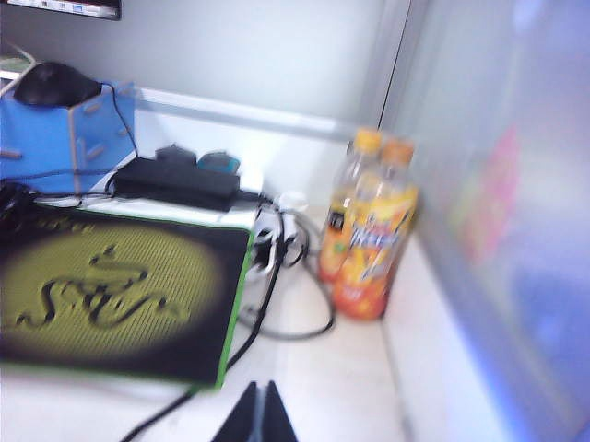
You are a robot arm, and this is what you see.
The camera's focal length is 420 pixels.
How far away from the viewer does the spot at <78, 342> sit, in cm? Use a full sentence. Along the camera's viewing axis, the spot at <78, 342> is 34.6 centimeters out.
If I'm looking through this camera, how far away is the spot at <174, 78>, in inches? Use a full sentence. Measured from the camera, the spot at <174, 78> is 27.1 inches away.
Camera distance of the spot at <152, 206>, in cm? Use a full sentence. The spot at <152, 206> lies at roughly 55.9 centimeters from the camera.
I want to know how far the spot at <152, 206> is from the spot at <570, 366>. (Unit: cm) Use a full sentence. distance from the spot at <152, 206> to the spot at <570, 366> is roughly 48.7 centimeters
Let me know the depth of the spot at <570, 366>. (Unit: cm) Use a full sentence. In camera coordinates, the spot at <570, 366> has a depth of 22.5 centimeters.
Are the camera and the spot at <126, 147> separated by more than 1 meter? No.
